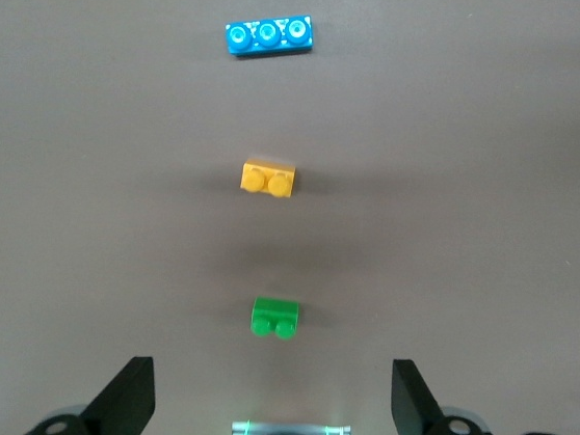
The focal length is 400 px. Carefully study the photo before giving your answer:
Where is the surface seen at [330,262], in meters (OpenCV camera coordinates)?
(0.056, 0.062, 0.564)

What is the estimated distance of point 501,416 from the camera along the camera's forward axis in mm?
643

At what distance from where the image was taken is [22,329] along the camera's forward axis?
0.618 meters

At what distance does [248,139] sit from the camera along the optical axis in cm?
51.3

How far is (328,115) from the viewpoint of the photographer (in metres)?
0.500

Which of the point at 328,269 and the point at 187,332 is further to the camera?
the point at 187,332

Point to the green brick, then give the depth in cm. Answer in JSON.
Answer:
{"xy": [275, 318], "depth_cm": 54.9}

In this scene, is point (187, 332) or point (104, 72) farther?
point (187, 332)

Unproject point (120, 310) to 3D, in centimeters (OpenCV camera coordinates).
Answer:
(-25.1, 13.9, 60.2)

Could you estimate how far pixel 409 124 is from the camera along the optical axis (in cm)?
50.0

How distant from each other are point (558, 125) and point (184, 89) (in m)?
0.469

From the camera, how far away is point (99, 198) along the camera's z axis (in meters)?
0.546

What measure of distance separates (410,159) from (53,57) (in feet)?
1.499

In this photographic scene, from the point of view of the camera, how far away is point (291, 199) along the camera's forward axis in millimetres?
537

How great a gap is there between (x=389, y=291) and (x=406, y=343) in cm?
9.5

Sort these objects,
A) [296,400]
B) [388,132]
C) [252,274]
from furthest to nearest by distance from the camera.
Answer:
1. [296,400]
2. [252,274]
3. [388,132]

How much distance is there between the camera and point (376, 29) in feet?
1.529

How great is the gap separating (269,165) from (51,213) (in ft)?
1.013
